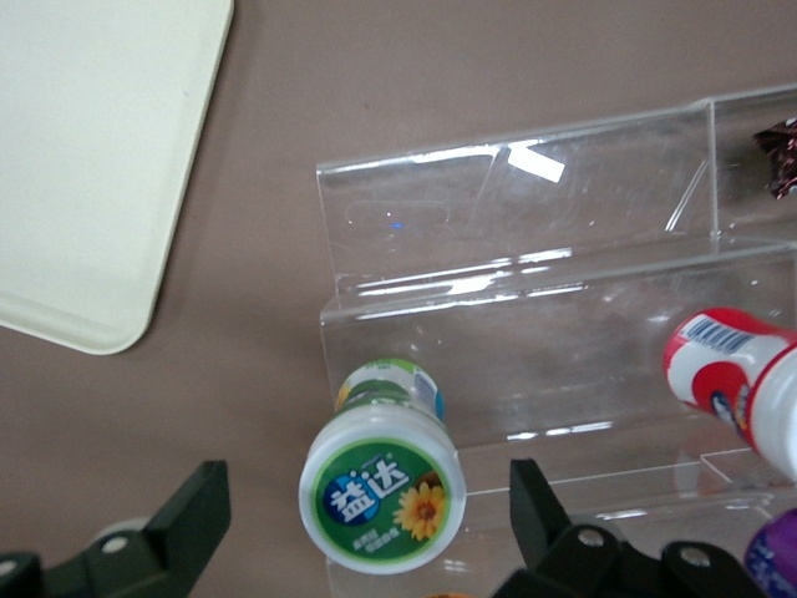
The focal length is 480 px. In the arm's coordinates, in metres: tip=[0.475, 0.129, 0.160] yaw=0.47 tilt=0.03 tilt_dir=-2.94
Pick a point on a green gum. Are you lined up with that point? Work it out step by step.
Green gum: at (380, 495)
Spot straight below the gripper: (373, 464)
Offset right in the picture: about 0.002 m
Offset up in the picture: about -0.010 m
Picture right, in the arm's axes = (cos(yaw), sin(yaw)) = (cos(0.47), sin(0.47)) = (0.892, 0.453)
Picture up, in the arm's axes = (-sin(yaw), cos(yaw)) = (-0.453, 0.892)
Move = offset right * picture right + offset up * picture up = 0.002 * (0.892, 0.453) + (-0.010) * (-0.453, 0.892) = (0.006, -0.008) m
Target = tip + move = (0.475, 0.129) + (0.006, -0.008) = (0.481, 0.121) m
Length of the move = sqrt(0.006^2 + (-0.008)^2) = 0.010 m
Lined up (within 0.02 m)? 0.010 < 0.02, so yes
